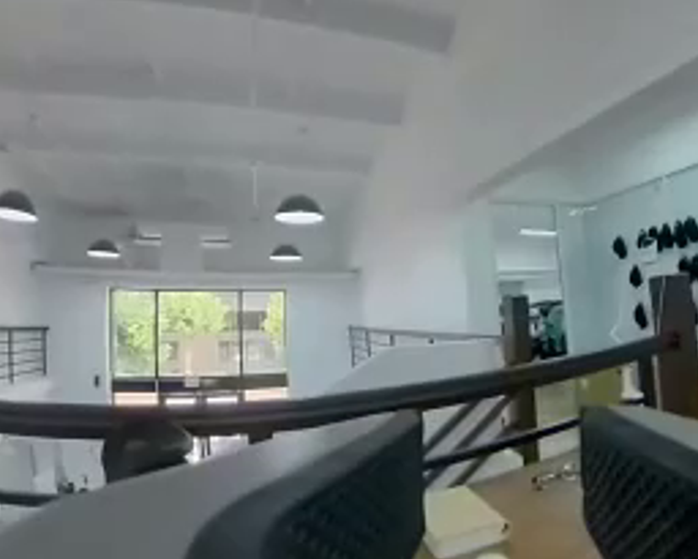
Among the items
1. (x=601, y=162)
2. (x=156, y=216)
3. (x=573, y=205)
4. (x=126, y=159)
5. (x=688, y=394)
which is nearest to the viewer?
(x=688, y=394)

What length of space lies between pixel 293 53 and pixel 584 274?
3980 mm

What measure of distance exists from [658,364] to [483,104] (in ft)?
7.547

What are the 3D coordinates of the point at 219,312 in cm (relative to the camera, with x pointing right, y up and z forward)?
(-198.1, -51.2, 668.3)

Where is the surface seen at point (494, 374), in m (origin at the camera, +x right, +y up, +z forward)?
(0.433, -0.308, 1.227)

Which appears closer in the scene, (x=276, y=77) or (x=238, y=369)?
(x=276, y=77)

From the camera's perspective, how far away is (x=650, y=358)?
1379 mm

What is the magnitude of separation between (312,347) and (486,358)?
4.341 metres

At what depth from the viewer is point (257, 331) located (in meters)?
6.856

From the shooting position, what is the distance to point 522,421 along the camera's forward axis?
266.2cm

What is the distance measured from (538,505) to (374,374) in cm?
178.4

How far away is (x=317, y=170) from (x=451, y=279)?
9.729ft

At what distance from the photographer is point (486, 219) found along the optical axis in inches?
155.21

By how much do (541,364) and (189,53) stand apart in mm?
4228

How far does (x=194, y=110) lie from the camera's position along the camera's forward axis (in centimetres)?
472.4

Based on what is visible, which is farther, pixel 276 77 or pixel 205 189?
pixel 205 189

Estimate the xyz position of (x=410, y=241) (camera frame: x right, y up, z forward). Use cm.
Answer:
(70.0, 44.1, 484.3)

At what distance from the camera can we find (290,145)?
5.772m

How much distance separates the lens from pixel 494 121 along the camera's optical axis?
273.7 centimetres

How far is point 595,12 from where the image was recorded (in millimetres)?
1632

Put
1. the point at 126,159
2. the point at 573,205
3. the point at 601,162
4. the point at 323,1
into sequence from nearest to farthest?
the point at 323,1
the point at 601,162
the point at 573,205
the point at 126,159

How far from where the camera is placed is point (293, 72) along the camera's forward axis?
421.9 cm

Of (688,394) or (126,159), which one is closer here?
(688,394)
